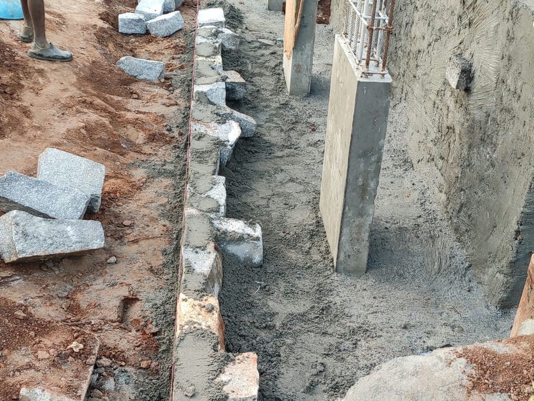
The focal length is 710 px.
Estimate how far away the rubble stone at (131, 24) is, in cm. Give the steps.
Edge pixels: (118, 19), (148, 19)
Physical span ≈ 26.9 cm
Apparent span = 148 - 118 = 30 px
Distance = focal length · physical span / apparent span = 710 · 26.9 / 30 = 636.6 cm
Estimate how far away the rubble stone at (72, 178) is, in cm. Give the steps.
Edge pixels: (37, 168), (101, 190)
Physical span ≈ 33.6 cm
Apparent span = √((101 - 37)² + (190 - 168)²) = 68 px
Distance = focal length · physical span / apparent span = 710 · 33.6 / 68 = 350.8 cm
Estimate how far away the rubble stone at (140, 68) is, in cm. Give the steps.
Edge pixels: (116, 64), (164, 72)
Physical span ≈ 34.9 cm
Apparent span = √((164 - 116)² + (72 - 64)²) = 49 px
Distance = focal length · physical span / apparent span = 710 · 34.9 / 49 = 505.7 cm
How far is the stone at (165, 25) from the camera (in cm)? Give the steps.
Edge pixels: (147, 30), (183, 18)
Physical span ≈ 31.8 cm
Apparent span = √((183 - 147)² + (30 - 18)²) = 38 px
Distance = focal length · physical span / apparent span = 710 · 31.8 / 38 = 594.2 cm
